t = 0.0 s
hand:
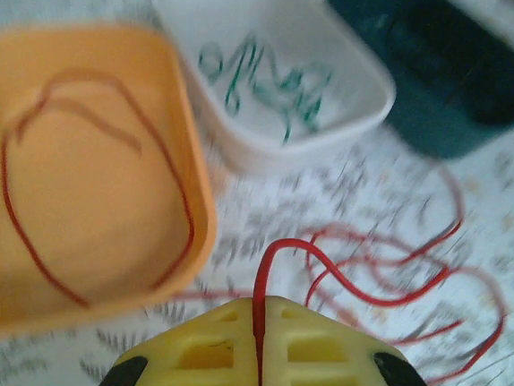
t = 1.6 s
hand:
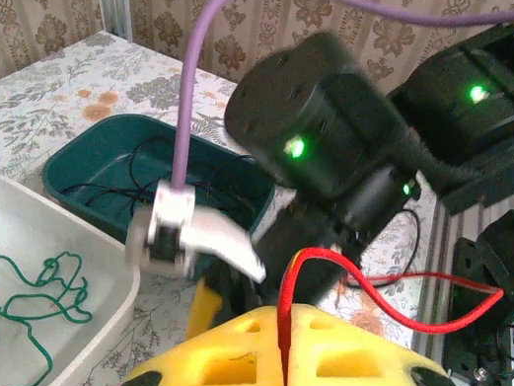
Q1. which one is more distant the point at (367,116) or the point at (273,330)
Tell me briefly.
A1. The point at (367,116) sits farther back.

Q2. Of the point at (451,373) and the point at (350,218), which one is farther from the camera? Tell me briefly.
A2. My answer is the point at (451,373).

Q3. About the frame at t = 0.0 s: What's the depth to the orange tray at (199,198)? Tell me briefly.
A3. 24.1 cm from the camera.

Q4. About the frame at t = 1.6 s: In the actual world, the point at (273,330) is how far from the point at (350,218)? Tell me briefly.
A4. 14.0 cm or so.

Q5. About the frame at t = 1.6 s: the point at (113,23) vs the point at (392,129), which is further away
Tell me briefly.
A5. The point at (113,23) is more distant.

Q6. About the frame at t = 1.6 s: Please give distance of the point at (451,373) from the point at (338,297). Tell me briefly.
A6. I get 13.9 cm.

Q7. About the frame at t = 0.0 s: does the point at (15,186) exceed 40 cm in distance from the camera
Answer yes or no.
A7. no

